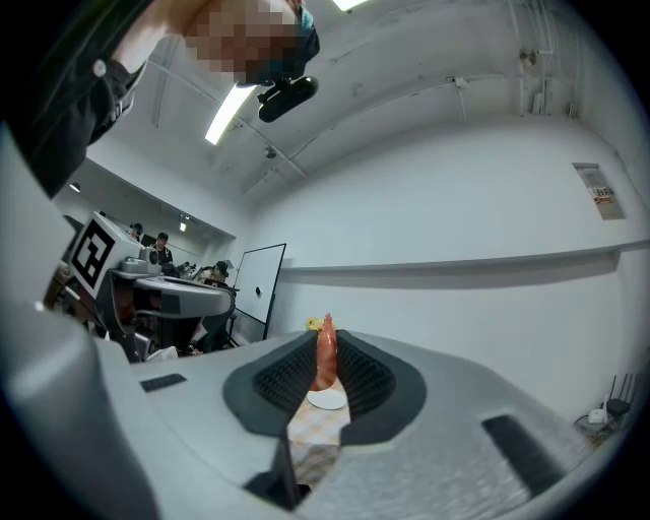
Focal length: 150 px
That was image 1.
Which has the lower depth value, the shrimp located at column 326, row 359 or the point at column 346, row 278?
the shrimp located at column 326, row 359
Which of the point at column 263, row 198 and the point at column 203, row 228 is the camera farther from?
the point at column 203, row 228
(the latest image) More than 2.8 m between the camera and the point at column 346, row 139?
no
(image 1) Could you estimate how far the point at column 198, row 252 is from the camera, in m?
5.15 m
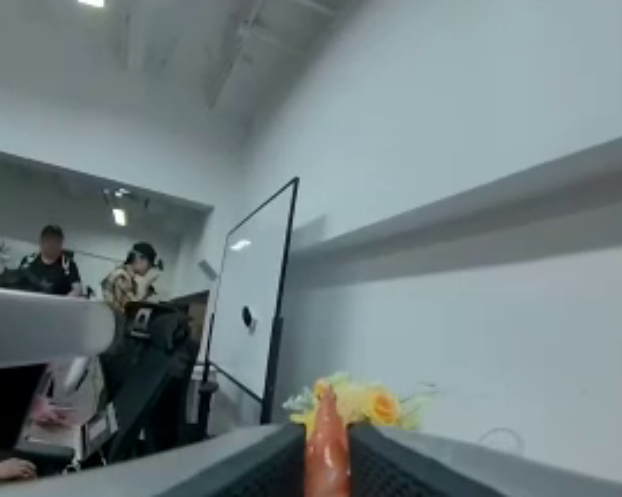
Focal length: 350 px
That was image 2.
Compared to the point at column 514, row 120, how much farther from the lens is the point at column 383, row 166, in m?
0.45 m
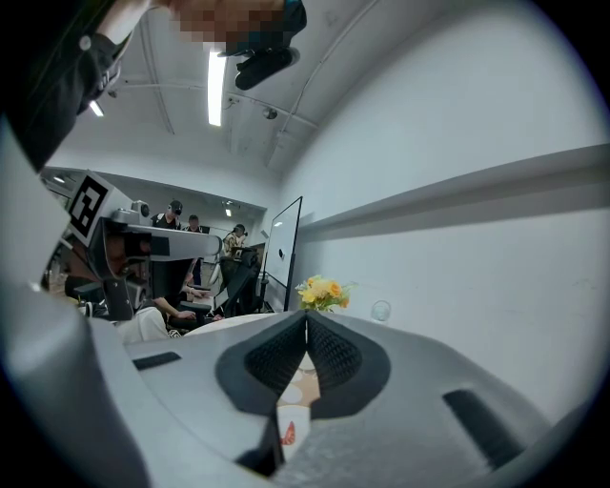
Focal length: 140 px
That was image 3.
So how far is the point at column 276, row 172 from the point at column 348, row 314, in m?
3.37 m
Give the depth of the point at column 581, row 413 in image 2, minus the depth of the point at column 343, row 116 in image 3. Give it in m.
-0.67 m
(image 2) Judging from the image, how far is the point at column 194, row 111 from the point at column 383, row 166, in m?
2.74 m
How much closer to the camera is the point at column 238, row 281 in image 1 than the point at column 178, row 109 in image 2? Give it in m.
0.97 m
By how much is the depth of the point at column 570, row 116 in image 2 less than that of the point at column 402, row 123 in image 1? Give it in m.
0.73 m
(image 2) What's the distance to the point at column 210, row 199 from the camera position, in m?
3.17 m
